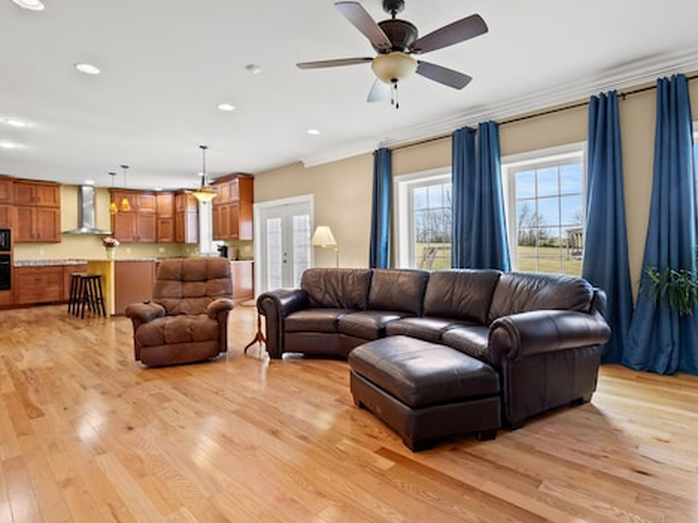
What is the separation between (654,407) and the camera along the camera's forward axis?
2.57 meters

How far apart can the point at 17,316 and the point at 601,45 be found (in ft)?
29.9

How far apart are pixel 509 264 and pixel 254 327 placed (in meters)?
3.64

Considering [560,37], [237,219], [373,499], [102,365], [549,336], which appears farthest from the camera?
[237,219]

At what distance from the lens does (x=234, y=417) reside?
2.74 m

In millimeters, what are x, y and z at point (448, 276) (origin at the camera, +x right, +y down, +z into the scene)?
(982, 146, 3886)

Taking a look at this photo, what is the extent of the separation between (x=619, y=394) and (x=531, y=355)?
1087 mm

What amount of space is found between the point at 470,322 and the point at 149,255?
9132 mm

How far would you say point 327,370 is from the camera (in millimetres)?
3753

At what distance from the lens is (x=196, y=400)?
3.11 metres

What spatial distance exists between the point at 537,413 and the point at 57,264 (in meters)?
9.37

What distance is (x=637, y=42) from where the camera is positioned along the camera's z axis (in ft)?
9.77

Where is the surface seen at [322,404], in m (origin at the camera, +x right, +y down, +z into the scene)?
(-0.17, 1.01, 2.91)

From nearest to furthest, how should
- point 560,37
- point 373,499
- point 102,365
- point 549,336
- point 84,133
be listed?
1. point 373,499
2. point 549,336
3. point 560,37
4. point 102,365
5. point 84,133

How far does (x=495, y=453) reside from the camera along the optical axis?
2.11 m

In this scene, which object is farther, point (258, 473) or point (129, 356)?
point (129, 356)

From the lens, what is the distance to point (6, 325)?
6.53 meters

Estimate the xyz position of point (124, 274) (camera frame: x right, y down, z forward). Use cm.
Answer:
(-368, 23, 717)

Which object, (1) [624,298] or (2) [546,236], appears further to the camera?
(2) [546,236]

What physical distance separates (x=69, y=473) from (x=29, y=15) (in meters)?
2.88

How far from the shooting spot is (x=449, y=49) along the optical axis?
3208mm

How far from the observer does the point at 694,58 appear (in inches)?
120
